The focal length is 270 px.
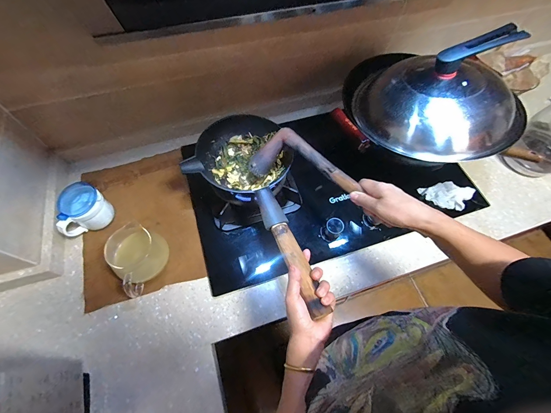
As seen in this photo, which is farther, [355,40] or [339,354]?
[355,40]

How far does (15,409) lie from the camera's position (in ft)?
1.195

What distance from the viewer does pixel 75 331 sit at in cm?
56.9

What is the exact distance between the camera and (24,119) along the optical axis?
63.2cm

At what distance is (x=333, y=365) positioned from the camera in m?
0.351

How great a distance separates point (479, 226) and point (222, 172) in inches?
26.57

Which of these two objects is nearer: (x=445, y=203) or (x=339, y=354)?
(x=339, y=354)

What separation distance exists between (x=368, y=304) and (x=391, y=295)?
0.432 ft

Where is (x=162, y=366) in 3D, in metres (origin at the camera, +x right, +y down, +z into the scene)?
(-0.232, 0.328, 0.547)

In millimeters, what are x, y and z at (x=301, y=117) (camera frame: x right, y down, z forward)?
(83, -280, 842)

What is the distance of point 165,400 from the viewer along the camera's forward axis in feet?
1.711

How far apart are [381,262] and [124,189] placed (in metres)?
0.702

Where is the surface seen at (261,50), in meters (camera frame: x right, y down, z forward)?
(-0.039, -0.417, 0.715)

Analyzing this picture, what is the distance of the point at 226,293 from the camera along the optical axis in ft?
2.016

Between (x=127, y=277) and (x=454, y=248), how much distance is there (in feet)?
1.951

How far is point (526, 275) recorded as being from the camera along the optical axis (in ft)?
1.103

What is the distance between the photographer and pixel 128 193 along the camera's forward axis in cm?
72.4

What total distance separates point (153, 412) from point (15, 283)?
422 millimetres

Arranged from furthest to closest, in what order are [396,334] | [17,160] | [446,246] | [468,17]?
[468,17], [17,160], [446,246], [396,334]

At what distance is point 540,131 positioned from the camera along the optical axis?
0.757 metres

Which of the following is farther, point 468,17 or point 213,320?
point 468,17

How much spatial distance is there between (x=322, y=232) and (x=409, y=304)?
99.9cm

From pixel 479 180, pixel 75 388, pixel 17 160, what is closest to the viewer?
pixel 75 388
